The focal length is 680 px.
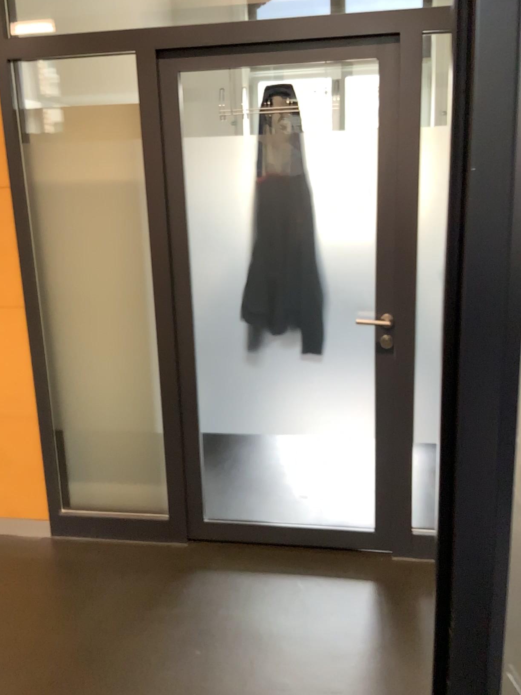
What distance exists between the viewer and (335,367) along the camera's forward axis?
2.80 m

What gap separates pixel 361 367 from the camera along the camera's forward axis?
109 inches

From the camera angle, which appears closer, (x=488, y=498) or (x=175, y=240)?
(x=488, y=498)

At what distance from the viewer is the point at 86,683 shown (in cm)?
225

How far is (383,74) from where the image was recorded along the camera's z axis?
2459 mm

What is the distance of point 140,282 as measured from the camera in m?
2.89

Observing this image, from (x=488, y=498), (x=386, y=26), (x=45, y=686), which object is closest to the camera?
(x=488, y=498)

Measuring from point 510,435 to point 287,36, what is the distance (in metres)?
2.09

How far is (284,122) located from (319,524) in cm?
175

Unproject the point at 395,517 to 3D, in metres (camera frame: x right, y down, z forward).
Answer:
(0.57, 0.72, 2.92)

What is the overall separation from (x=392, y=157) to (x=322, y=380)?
0.92m

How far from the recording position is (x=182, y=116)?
2.64 meters

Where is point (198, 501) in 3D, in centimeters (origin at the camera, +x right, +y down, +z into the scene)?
(-28, 70, 311)

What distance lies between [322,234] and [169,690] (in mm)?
1693

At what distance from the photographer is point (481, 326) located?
0.78 m

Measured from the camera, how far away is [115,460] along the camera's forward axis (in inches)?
126

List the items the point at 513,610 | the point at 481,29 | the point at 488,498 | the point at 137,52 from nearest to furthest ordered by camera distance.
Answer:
the point at 481,29
the point at 488,498
the point at 513,610
the point at 137,52

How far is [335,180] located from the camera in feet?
8.59

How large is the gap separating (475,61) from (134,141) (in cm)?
223

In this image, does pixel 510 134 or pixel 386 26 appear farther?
pixel 386 26

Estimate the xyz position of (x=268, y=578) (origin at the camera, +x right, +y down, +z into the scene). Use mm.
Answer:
(32, 937, 2801)

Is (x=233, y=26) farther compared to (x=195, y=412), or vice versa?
(x=195, y=412)

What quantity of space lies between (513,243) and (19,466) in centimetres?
283
